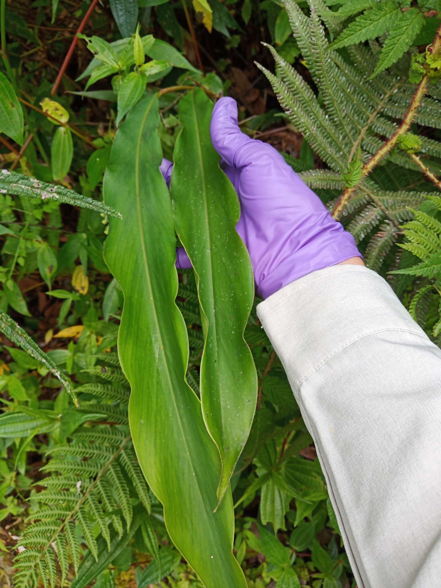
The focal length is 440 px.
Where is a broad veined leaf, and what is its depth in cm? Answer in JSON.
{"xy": [217, 282], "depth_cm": 35.2}
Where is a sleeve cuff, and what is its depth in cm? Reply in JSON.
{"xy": [330, 316], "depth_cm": 32.8}
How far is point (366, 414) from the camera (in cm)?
29.3
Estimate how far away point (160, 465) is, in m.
0.33
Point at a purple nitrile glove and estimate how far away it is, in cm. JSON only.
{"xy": [274, 209], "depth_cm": 38.6}
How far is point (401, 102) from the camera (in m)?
0.40
